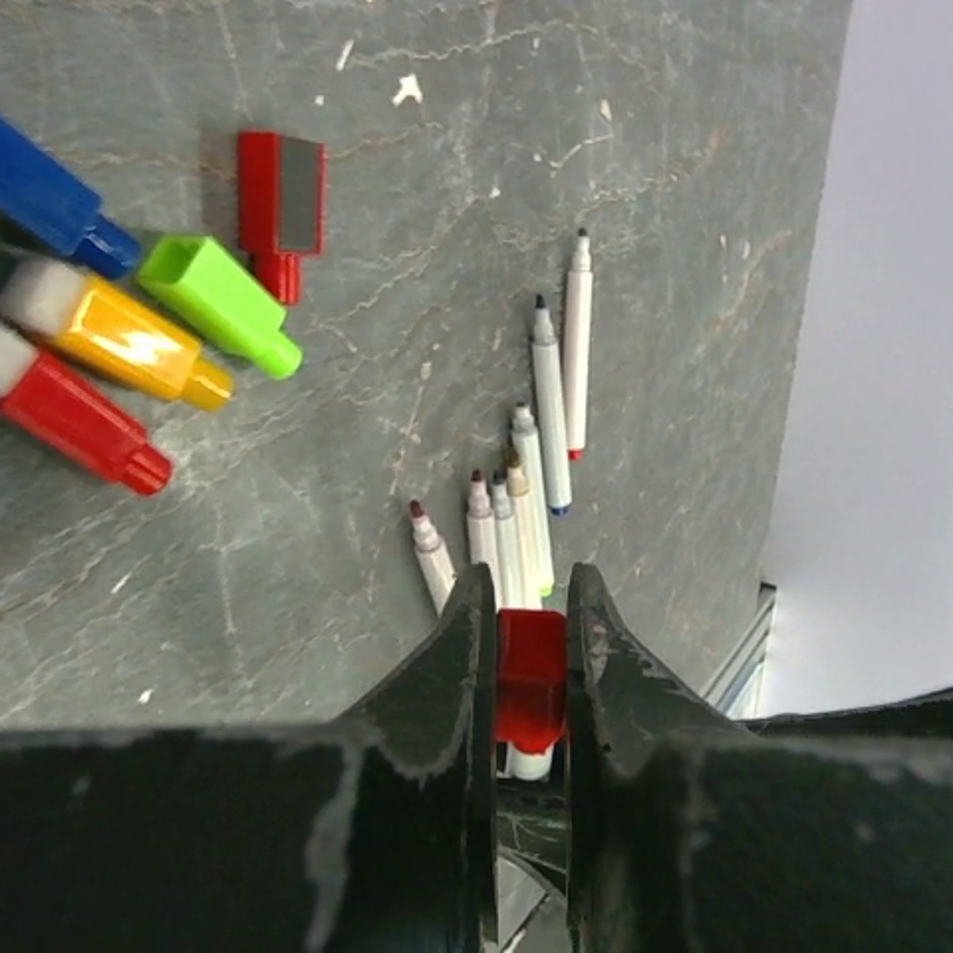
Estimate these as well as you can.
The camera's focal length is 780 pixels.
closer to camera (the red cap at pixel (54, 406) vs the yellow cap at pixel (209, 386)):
red cap
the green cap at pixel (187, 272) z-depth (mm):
137
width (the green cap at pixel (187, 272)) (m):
0.015
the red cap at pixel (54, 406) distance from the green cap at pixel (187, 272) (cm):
3.3
